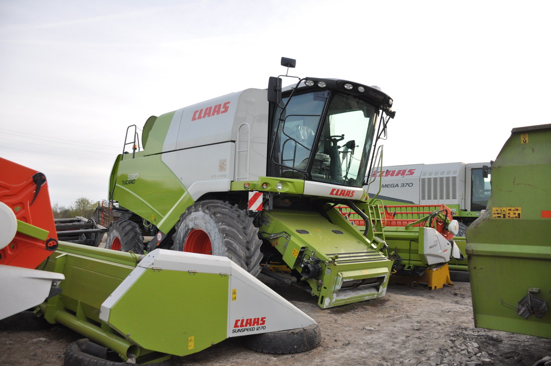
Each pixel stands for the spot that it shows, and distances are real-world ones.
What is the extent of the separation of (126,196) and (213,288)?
5206mm

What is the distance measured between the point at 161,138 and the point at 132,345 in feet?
15.6

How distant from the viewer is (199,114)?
6406 mm

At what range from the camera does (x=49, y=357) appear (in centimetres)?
314

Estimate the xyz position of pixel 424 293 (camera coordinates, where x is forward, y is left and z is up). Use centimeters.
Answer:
(661, -236, -175)

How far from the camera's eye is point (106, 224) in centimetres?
1313

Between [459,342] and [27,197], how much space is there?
3.69 m

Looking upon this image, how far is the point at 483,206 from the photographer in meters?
12.5

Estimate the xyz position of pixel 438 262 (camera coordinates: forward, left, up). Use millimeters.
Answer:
(6762, -2643, -1290)

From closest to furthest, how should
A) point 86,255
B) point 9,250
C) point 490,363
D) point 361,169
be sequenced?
point 9,250, point 490,363, point 86,255, point 361,169

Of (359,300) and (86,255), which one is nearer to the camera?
(86,255)

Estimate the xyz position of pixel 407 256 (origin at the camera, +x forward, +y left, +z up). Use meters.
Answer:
(6.96, -2.20, -1.22)

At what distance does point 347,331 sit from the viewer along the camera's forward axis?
4145 mm

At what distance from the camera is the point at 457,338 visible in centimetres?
388

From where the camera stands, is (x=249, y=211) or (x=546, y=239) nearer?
(x=546, y=239)

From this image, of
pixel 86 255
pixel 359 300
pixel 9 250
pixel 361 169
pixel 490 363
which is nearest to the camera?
pixel 9 250

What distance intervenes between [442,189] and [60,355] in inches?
488

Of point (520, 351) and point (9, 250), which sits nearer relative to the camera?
point (9, 250)

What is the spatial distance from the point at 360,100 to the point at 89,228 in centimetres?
449

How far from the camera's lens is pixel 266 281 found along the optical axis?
729cm

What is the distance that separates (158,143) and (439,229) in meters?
5.11

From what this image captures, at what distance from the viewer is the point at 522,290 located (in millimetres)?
2801

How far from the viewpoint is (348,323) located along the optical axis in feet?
14.7
